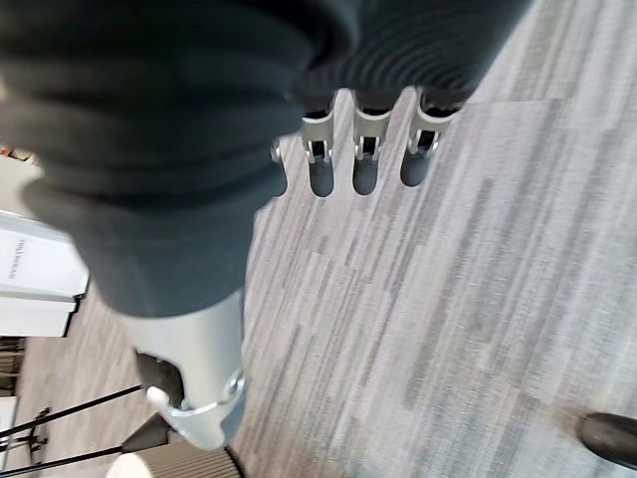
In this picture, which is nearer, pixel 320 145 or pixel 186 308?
pixel 186 308

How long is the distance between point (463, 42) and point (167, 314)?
0.280ft

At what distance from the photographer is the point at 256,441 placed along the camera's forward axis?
3.032 ft

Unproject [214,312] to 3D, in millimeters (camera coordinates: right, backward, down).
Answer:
(-22, -77, 14)

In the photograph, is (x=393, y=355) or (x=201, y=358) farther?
(x=393, y=355)

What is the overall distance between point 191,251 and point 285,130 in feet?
0.10

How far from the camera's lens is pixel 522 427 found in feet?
1.70

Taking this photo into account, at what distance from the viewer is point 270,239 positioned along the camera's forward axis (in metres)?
1.05

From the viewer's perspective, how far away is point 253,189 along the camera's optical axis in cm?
6.4

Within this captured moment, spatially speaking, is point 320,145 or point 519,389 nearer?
point 320,145

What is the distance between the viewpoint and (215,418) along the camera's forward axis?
92mm

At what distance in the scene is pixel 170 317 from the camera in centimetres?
7.2

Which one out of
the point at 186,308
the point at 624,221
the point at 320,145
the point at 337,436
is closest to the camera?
the point at 186,308

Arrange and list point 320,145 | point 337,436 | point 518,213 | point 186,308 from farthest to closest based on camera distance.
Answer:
point 337,436
point 518,213
point 320,145
point 186,308

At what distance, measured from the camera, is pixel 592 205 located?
1.668ft

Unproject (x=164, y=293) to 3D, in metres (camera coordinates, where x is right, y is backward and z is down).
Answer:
(-0.030, -0.067, 0.008)

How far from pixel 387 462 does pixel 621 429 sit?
404mm

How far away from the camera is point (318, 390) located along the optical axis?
0.81 m

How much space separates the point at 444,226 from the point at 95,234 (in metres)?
0.70

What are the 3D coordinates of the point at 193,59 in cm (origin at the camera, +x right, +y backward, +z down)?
(-1.5, -4.4, -2.7)

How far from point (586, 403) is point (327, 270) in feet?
1.84

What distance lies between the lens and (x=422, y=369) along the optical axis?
642mm

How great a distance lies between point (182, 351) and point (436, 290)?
2.141ft
